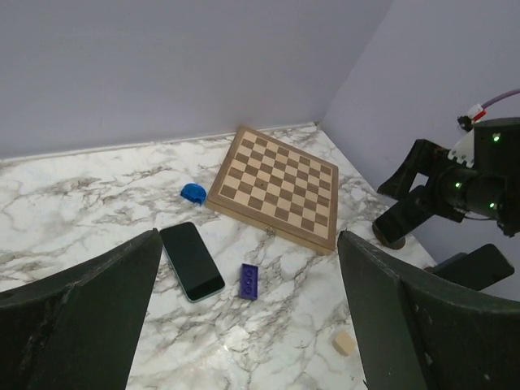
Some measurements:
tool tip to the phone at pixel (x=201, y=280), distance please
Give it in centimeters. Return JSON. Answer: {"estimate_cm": 42.3}
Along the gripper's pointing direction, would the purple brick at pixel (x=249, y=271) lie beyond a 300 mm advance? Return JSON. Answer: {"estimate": false}
